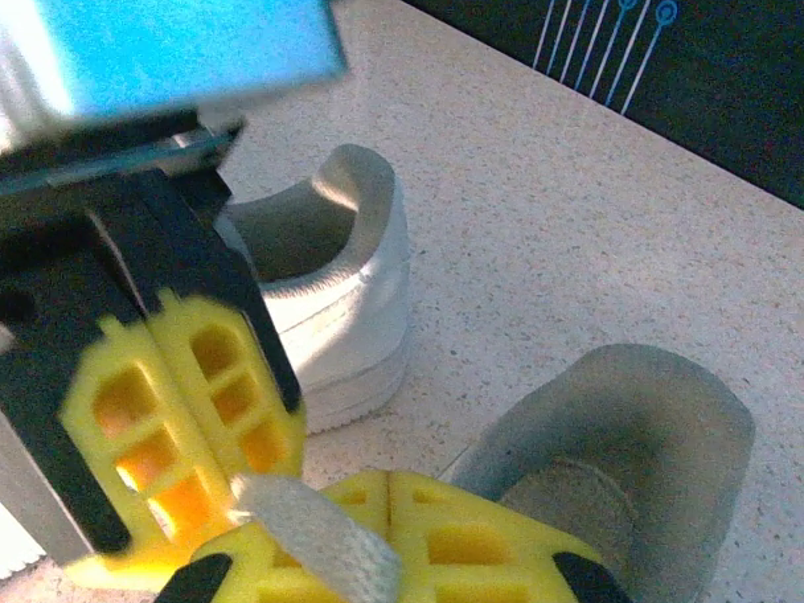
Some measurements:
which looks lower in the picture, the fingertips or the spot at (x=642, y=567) In the picture, the spot at (x=642, y=567) appears lower than the fingertips.
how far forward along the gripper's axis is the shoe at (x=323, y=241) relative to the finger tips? Still 14.3 cm.
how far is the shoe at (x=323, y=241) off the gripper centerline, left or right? 2.8 cm left or so.
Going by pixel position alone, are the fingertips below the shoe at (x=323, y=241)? Yes.
